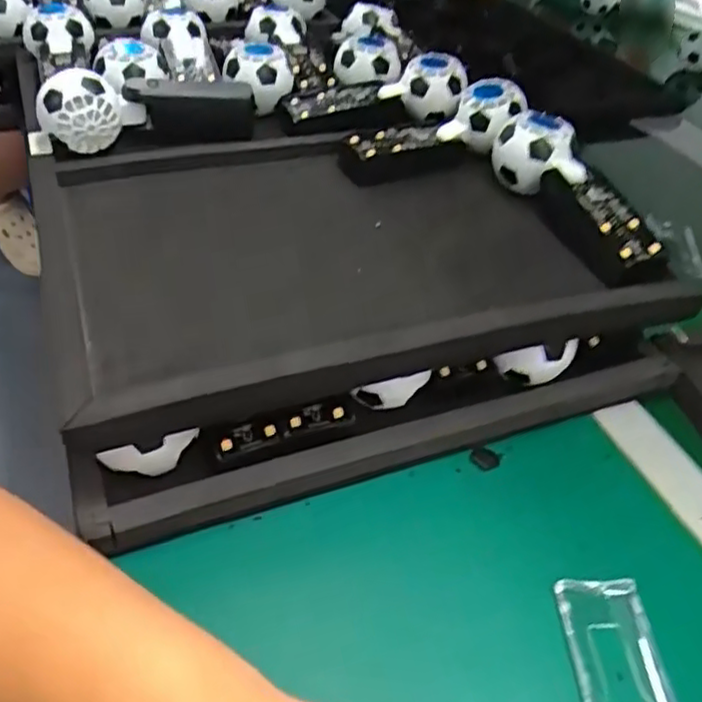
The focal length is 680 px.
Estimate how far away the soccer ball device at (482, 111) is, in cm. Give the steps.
Edge pixels: (500, 77), (443, 142)
Physical size: about 7.4 cm
Apparent size = sqrt((500 - 443)^2 + (142 - 77)^2) = 86 px
Depth = focal length * physical size / apparent size = 680 * 7.4 / 86 = 58.5 cm
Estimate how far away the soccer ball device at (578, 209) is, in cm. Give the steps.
Edge pixels: (511, 119), (636, 282)
Physical size: about 15.6 cm
Apparent size = sqrt((636 - 511)^2 + (282 - 119)^2) = 205 px
Depth = focal length * physical size / apparent size = 680 * 15.6 / 205 = 51.7 cm
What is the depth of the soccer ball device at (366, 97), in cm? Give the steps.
Edge pixels: (283, 101), (467, 84)
Physical size: about 16.6 cm
Apparent size = sqrt((467 - 283)^2 + (101 - 84)^2) = 185 px
Depth = focal length * physical size / apparent size = 680 * 16.6 / 185 = 61.0 cm
